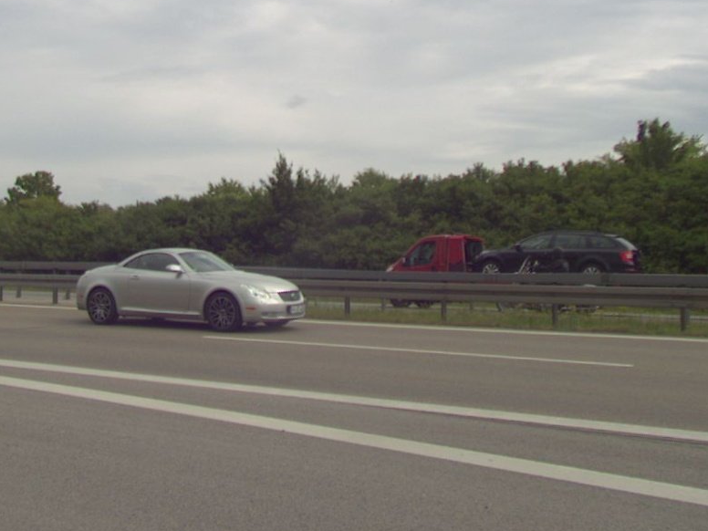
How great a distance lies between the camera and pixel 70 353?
1161 centimetres

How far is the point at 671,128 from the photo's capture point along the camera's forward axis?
39157 mm

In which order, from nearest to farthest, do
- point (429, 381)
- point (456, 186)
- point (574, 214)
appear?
point (429, 381)
point (574, 214)
point (456, 186)

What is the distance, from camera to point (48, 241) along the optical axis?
4723cm

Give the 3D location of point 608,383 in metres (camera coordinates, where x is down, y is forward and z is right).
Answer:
(1.14, 9.78, 2.49)

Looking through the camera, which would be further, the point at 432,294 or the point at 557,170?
the point at 557,170

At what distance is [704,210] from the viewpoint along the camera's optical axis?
3522cm

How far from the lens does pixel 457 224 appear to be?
3935 cm

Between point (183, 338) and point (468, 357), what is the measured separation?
15.3 ft

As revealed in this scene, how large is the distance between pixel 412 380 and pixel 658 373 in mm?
2764

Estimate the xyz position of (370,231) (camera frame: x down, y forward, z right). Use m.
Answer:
(-1.51, 41.05, 0.62)

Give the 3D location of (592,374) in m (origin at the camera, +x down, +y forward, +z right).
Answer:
(1.12, 10.42, 2.50)

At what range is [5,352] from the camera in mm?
11706

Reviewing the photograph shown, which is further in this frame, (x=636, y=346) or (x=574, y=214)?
(x=574, y=214)

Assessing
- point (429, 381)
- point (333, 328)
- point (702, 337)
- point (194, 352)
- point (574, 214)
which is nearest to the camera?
point (429, 381)

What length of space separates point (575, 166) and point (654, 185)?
11.3 ft

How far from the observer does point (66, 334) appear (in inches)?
571

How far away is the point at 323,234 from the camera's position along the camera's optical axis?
4072 cm

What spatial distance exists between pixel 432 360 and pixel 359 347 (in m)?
1.71

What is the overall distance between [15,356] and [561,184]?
30081mm

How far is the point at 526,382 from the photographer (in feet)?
32.0

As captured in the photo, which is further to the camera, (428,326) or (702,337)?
(428,326)

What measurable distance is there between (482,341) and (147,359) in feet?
17.4
